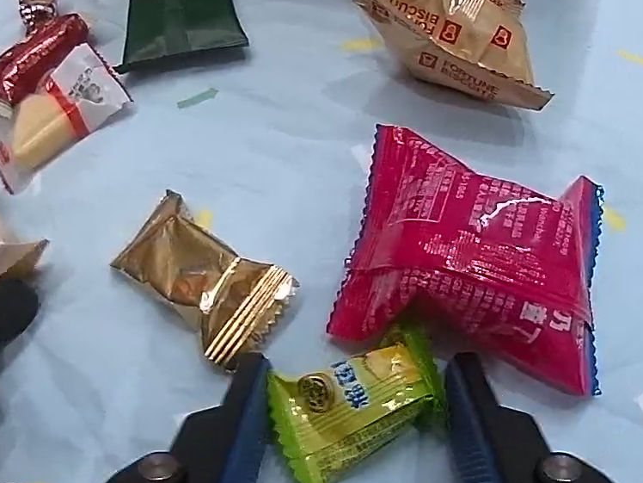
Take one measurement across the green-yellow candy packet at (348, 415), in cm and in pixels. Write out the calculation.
Actual size ≈ 3.9 cm
Edges: (273, 440), (440, 386)
Size in pixels = √((440 − 273)² + (440 − 386)²) = 176 px
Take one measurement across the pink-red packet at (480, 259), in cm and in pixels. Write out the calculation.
Actual size ≈ 5.8 cm
Edges: (359, 232), (590, 284)
Size in pixels = √((590 − 359)² + (284 − 232)²) = 237 px
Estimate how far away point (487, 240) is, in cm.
11.6
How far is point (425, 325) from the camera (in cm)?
12.7
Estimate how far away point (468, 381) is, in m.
0.103
